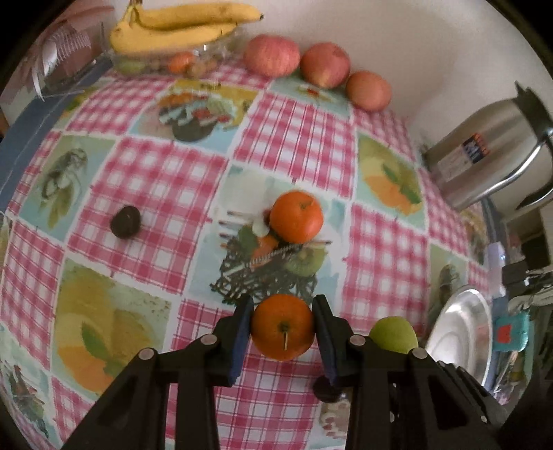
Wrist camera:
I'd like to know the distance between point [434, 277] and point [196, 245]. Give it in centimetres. approx 26.6 cm
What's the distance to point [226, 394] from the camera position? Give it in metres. I'd estimate 0.125 m.
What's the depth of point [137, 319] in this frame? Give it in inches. Looks like 4.9 in.
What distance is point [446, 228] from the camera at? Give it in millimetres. Roughly 244 mm.
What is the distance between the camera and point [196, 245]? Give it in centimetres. Point [196, 245] sits about 15.2 cm away.
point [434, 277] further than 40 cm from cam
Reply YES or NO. NO
